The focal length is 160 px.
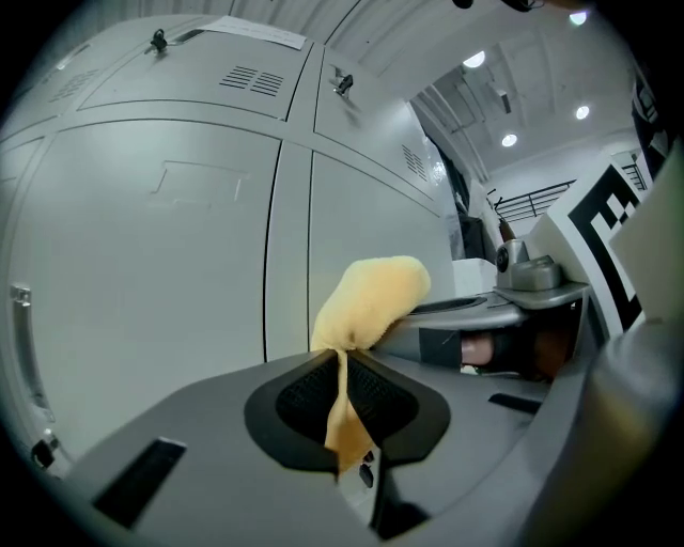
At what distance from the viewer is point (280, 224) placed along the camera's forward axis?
11.2 centimetres

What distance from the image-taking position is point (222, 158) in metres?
0.090

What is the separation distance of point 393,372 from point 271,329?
7.9 centimetres

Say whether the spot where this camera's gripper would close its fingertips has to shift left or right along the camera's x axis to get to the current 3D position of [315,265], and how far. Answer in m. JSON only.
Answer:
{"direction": "left", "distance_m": 0.028}

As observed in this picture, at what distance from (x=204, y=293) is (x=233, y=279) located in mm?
20

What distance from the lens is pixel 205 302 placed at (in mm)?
79

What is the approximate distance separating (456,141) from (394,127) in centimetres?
498.1

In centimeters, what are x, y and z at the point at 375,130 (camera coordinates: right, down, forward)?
(5.5, -22.4, 20.8)

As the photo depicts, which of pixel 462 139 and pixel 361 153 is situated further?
pixel 462 139

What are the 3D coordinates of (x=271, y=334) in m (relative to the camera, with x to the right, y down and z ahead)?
(-0.046, 0.043, 0.099)

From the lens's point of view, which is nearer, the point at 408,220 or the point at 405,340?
the point at 405,340

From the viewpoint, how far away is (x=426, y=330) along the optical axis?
73mm

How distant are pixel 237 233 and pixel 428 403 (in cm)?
13.2

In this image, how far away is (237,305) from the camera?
9.0cm

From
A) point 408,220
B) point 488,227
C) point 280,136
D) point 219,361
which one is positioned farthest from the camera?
point 488,227

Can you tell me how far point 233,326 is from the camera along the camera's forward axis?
87 millimetres

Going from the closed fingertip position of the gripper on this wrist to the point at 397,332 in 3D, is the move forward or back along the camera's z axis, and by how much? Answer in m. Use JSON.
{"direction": "back", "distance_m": 0.018}

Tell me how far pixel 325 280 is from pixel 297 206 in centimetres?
6.3

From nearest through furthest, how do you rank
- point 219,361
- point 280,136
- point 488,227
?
1. point 219,361
2. point 280,136
3. point 488,227

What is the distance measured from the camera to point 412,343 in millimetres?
79

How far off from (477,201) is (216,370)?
1373 millimetres

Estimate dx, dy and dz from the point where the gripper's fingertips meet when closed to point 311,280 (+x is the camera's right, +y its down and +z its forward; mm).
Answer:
(-30, -46, 10)

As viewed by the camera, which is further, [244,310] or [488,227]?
[488,227]

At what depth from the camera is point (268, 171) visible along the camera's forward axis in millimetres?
110

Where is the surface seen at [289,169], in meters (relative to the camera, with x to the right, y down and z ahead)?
(-0.044, -0.086, 0.120)

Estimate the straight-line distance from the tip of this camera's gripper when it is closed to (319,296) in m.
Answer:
0.043

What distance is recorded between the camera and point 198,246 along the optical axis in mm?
80
